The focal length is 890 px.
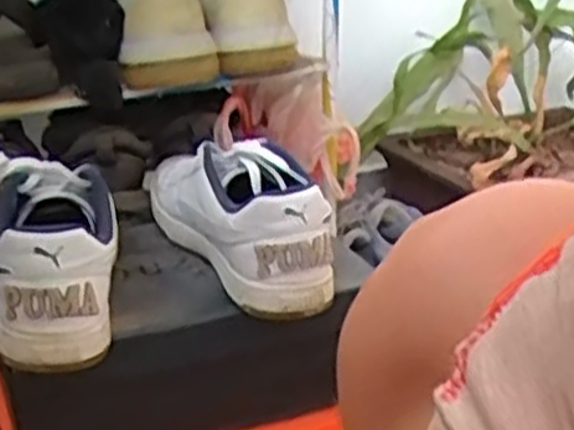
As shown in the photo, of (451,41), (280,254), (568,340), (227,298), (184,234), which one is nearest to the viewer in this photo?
(568,340)

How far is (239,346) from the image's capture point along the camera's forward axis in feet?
2.383

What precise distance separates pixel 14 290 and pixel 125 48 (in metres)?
0.322

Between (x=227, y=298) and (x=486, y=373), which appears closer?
(x=486, y=373)

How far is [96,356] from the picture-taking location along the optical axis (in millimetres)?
625

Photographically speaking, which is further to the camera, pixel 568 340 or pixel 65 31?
pixel 65 31

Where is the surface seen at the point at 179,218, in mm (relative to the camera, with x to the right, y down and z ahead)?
(-97, 3, 798)

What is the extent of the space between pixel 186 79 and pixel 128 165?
0.110 meters

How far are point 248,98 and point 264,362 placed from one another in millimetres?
339

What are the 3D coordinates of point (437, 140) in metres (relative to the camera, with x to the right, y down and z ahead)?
(0.229, -0.114, 1.376)

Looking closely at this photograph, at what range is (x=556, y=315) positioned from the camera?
0.238 metres

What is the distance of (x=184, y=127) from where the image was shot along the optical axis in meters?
0.953

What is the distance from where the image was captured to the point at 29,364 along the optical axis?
0.607 metres

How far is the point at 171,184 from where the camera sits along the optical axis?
2.692ft

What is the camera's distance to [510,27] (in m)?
1.427

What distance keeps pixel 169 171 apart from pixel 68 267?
0.853 ft

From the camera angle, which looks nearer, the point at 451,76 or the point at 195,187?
the point at 195,187

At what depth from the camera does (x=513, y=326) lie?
0.251 meters

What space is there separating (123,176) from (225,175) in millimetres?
178

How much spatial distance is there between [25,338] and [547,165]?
95.0 cm

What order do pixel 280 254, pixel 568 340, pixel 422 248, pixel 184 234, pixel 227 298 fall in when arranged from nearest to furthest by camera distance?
pixel 568 340 → pixel 422 248 → pixel 280 254 → pixel 227 298 → pixel 184 234

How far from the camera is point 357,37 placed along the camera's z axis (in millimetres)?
1198

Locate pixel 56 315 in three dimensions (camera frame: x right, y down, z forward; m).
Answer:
(-0.157, 0.069, 0.601)
